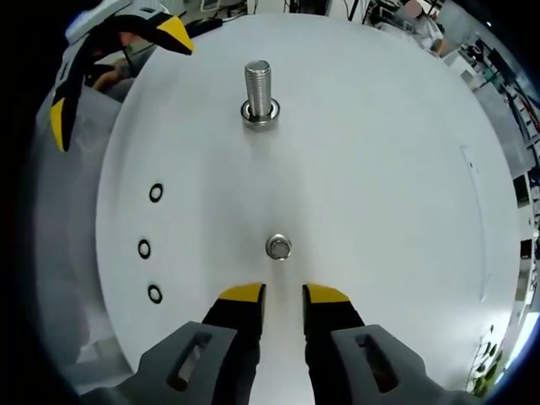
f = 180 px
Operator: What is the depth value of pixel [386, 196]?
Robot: It's about 147 mm away.
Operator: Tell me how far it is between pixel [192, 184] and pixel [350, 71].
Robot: The distance is about 254 mm.
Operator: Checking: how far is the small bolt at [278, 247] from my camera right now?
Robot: That's 136 mm.
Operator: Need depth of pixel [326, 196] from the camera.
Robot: That's 146 mm.
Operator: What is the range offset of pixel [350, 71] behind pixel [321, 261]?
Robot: My estimate is 53 mm.
